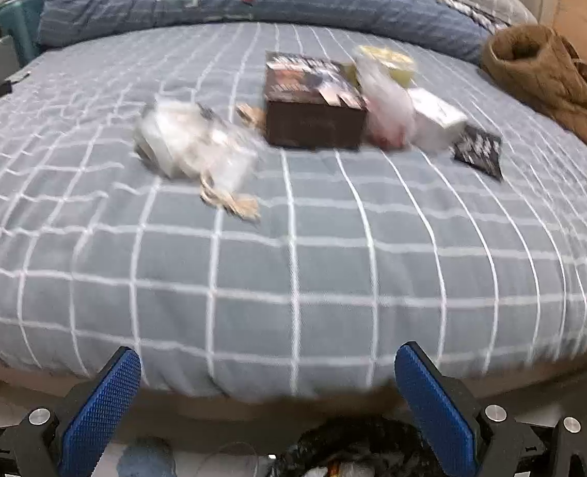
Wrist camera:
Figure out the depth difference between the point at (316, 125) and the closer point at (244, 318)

Roughly 9.2cm.

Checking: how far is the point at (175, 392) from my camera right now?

Roughly 18.2cm.

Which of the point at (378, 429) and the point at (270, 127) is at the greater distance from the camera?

The point at (378, 429).

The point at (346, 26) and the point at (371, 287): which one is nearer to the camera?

The point at (371, 287).

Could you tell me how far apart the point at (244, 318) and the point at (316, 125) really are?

Roughly 17.7cm.

